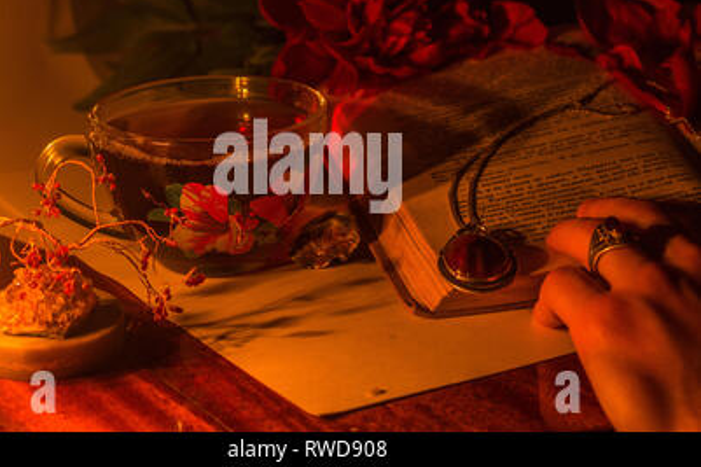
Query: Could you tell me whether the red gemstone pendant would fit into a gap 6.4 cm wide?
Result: yes
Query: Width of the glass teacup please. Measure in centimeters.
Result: 11.2 cm
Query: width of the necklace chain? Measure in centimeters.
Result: 0.3 cm
